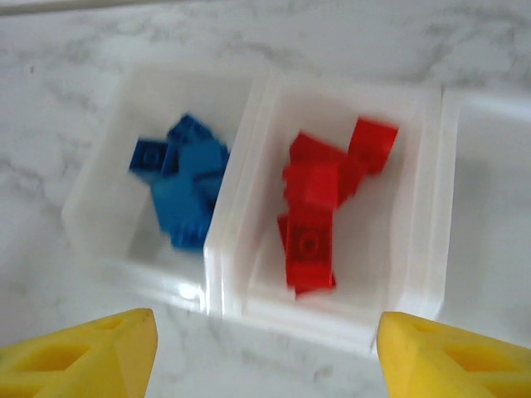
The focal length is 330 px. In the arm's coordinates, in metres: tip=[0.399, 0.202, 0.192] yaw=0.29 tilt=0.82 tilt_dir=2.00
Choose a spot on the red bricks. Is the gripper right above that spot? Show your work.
Red bricks: at (317, 207)
Going straight down, the gripper lands at: (298, 330)
Gap right in the picture: about 0.017 m
Gap up in the picture: about 0.082 m
Picture right, in the arm's axes = (cos(yaw), sin(yaw)) = (cos(0.29), sin(0.29)) = (0.958, 0.286)
Picture up, in the arm's axes = (-sin(yaw), cos(yaw)) = (-0.286, 0.958)
Move = gap right * picture right + gap up * picture up = 0.017 * (0.958, 0.286) + 0.082 * (-0.286, 0.958) = (-0.007, 0.083) m
Goal = tip + move = (0.399, 0.202) + (-0.007, 0.083) = (0.392, 0.285) m
Length of the move = sqrt((-0.007)^2 + 0.083^2) = 0.083 m
Lined up (within 0.02 m)? 0.083 >= 0.02, so no
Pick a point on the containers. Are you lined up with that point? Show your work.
Containers: at (222, 274)
Going straight down, the gripper lands at: (298, 330)
Gap right in the picture: about -0.047 m
Gap up in the picture: about 0.033 m
Picture right, in the arm's axes = (cos(yaw), sin(yaw)) = (cos(0.29), sin(0.29)) = (0.958, 0.286)
Picture up, in the arm's axes = (-sin(yaw), cos(yaw)) = (-0.286, 0.958)
Move = gap right * picture right + gap up * picture up = -0.047 * (0.958, 0.286) + 0.033 * (-0.286, 0.958) = (-0.054, 0.018) m
Goal = tip + move = (0.399, 0.202) + (-0.054, 0.018) = (0.345, 0.220) m
Length of the move = sqrt((-0.054)^2 + 0.018^2) = 0.057 m
Lined up (within 0.02 m)? 0.057 >= 0.02, so no
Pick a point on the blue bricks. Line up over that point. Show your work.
Blue bricks: at (178, 178)
Going straight down, the gripper lands at: (298, 330)
Gap right in the picture: about -0.083 m
Gap up in the picture: about 0.103 m
Picture right, in the arm's axes = (cos(yaw), sin(yaw)) = (cos(0.29), sin(0.29)) = (0.958, 0.286)
Picture up, in the arm's axes = (-sin(yaw), cos(yaw)) = (-0.286, 0.958)
Move = gap right * picture right + gap up * picture up = -0.083 * (0.958, 0.286) + 0.103 * (-0.286, 0.958) = (-0.109, 0.075) m
Goal = tip + move = (0.399, 0.202) + (-0.109, 0.075) = (0.290, 0.277) m
Length of the move = sqrt((-0.109)^2 + 0.075^2) = 0.132 m
Lined up to begin with (within 0.02 m)? 0.132 >= 0.02, so no
